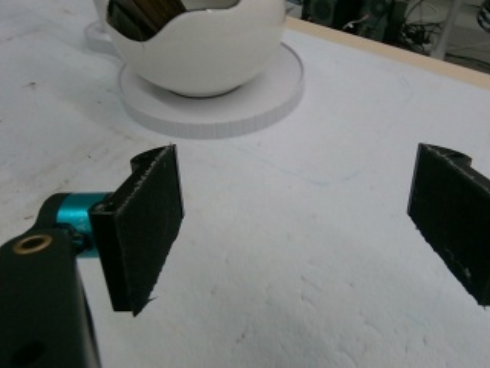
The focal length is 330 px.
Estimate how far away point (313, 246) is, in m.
0.19
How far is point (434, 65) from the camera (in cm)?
37.4
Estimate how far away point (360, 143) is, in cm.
25.5
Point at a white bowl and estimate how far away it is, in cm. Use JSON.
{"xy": [213, 46], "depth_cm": 21.4}
